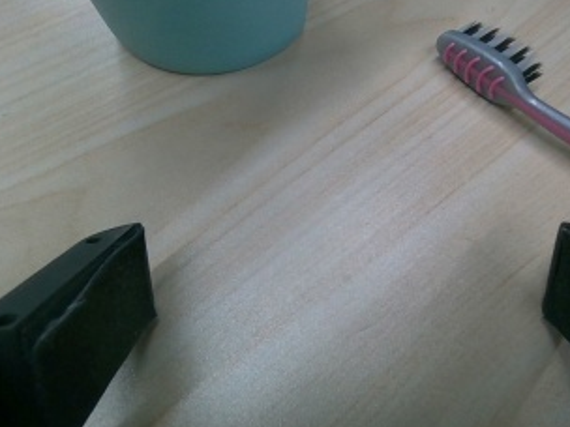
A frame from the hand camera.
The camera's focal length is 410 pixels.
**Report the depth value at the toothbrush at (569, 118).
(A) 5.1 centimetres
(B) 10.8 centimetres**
B

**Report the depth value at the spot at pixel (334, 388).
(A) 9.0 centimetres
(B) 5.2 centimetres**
A

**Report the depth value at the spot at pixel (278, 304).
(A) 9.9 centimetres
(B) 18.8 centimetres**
A

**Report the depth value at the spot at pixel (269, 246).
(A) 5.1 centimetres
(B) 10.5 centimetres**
B

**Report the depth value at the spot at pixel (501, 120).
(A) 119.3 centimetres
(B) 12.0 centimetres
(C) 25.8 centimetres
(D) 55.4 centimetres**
B

